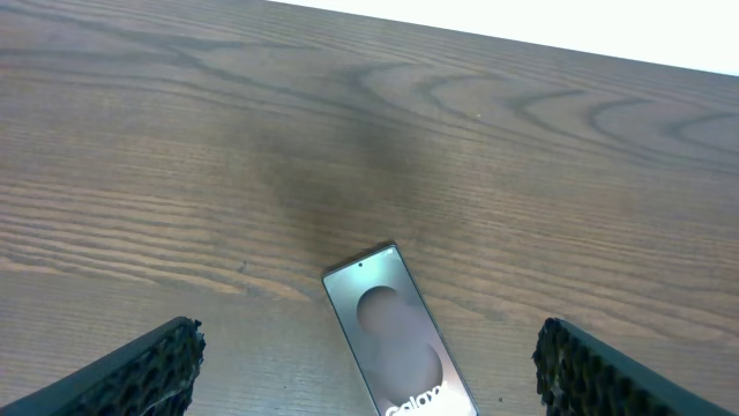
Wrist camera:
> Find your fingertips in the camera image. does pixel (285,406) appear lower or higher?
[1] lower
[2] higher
1
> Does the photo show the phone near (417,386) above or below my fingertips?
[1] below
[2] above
1
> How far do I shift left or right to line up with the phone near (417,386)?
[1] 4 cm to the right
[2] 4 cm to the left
1
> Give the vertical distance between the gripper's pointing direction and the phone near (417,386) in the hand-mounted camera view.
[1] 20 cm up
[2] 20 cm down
2
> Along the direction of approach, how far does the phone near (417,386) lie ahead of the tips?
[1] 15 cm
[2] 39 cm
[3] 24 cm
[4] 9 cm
1
